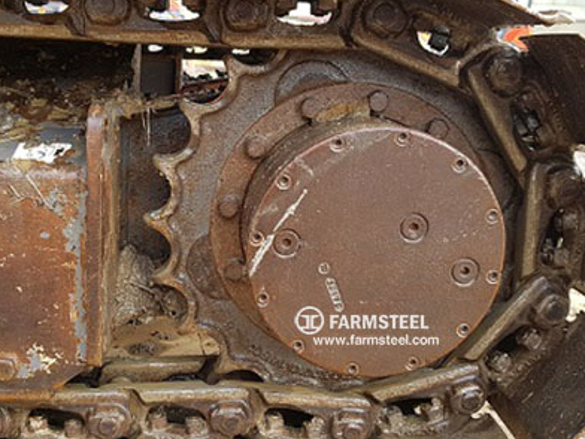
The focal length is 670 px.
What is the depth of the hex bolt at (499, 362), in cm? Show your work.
Edge pixels: (486, 363), (512, 363)
True span ≈ 4.1 cm
Span in pixels = 512 - 486 = 26 px
Depth = focal length × true span / span in pixels = 670 × 4.1 / 26 = 105.7 cm
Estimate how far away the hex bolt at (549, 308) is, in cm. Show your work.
Edge pixels: (532, 310), (569, 310)
True span ≈ 5.5 cm
Span in pixels = 569 - 532 = 37 px
Depth = focal length × true span / span in pixels = 670 × 5.5 / 37 = 99.6 cm
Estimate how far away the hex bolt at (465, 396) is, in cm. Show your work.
Edge pixels: (448, 400), (486, 400)
True span ≈ 5.9 cm
Span in pixels = 486 - 448 = 38 px
Depth = focal length × true span / span in pixels = 670 × 5.9 / 38 = 104.0 cm
